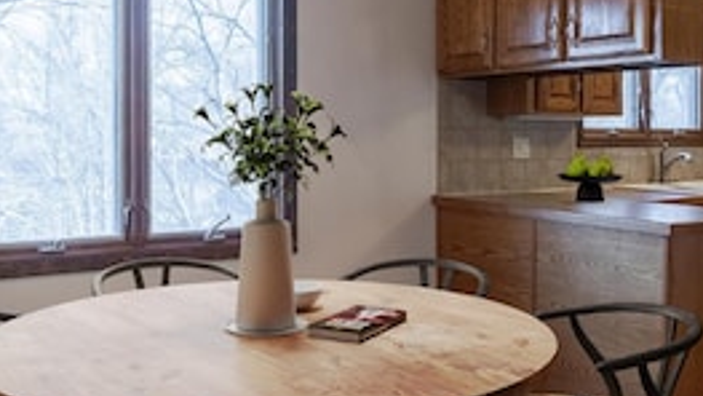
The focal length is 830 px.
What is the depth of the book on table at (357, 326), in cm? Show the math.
Endpoints: (308, 323), (403, 323)
True size ≈ 22.3 cm
Size in pixels = 403 - 308 = 95 px
Distance from the camera = focal length · true size / size in pixels = 830 · 22.3 / 95 = 194.8 cm
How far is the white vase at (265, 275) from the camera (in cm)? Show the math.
Endpoints: (265, 196), (265, 336)
True size ≈ 32.7 cm
Size in pixels = 336 - 196 = 140 px
Distance from the camera = focal length · true size / size in pixels = 830 · 32.7 / 140 = 193.9 cm
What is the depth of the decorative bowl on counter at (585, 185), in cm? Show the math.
Endpoints: (558, 177), (620, 178)
True size ≈ 28.9 cm
Size in pixels = √((620 - 558)² + (178 - 177)²) = 62 px
Distance from the camera = focal length · true size / size in pixels = 830 · 28.9 / 62 = 386.9 cm
